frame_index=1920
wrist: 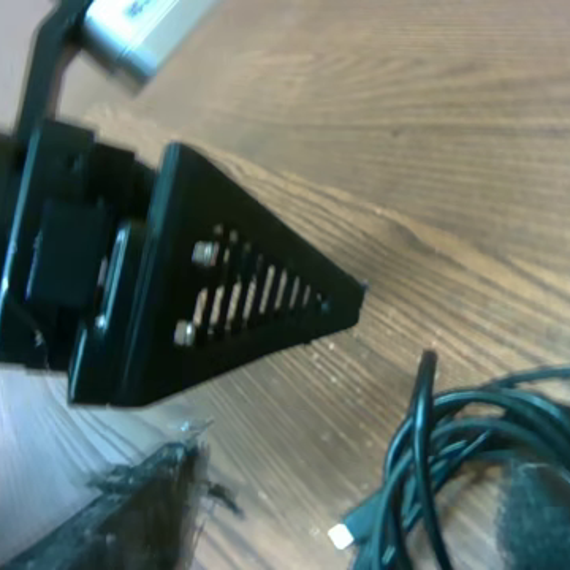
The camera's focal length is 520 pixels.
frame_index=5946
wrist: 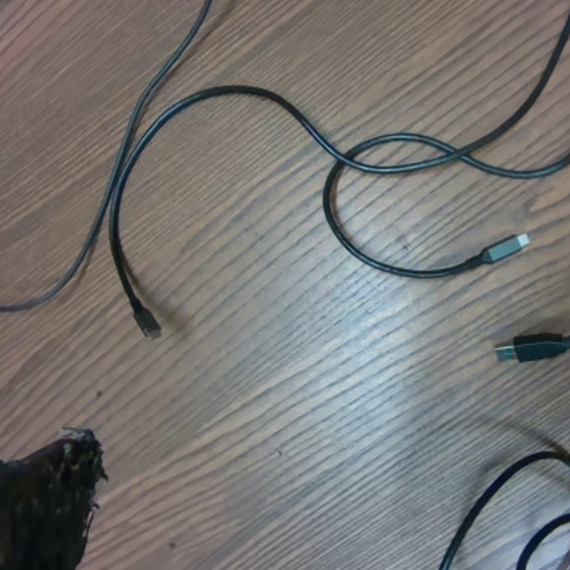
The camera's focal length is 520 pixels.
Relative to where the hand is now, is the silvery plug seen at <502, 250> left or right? right
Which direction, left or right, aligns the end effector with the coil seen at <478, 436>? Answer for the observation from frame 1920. right
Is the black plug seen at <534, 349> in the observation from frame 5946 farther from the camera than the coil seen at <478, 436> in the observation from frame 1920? yes
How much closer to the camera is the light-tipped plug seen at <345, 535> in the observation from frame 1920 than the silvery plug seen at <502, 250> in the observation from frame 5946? 0.109 metres
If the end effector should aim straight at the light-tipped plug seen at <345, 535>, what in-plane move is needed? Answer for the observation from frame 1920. left 0.004 metres / down 0.114 metres
